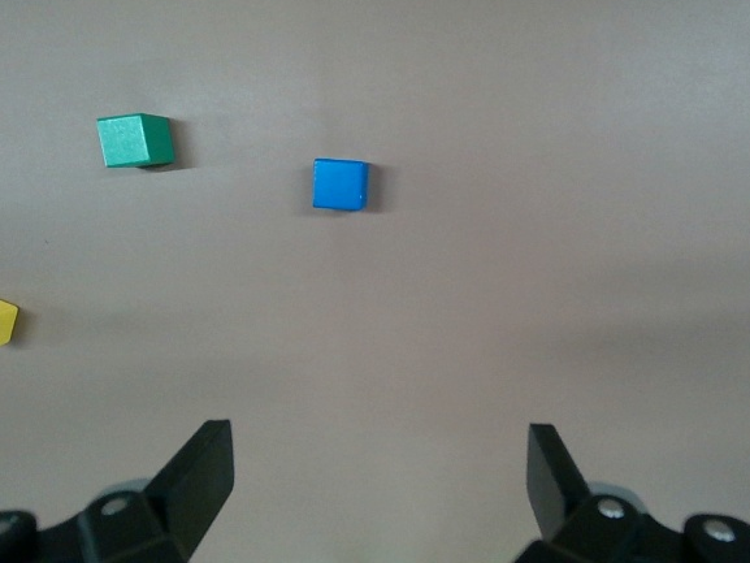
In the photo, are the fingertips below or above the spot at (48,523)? Above.
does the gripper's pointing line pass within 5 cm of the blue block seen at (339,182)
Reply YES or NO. NO.
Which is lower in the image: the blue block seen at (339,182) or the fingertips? The fingertips.
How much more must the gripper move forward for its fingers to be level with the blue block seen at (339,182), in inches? 14
